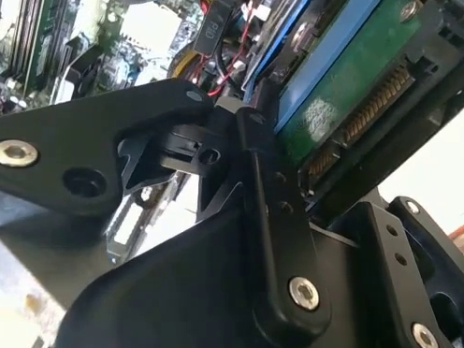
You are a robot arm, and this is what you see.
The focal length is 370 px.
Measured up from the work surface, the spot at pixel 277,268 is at 28.5 cm.
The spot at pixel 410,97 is 24.3 cm above the work surface.
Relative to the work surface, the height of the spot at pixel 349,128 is 23.8 cm.
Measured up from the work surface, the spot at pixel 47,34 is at 1.6 cm.
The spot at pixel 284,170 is 25.4 cm above the work surface.
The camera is 32.3 cm above the work surface.
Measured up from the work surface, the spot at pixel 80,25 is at 0.0 cm.
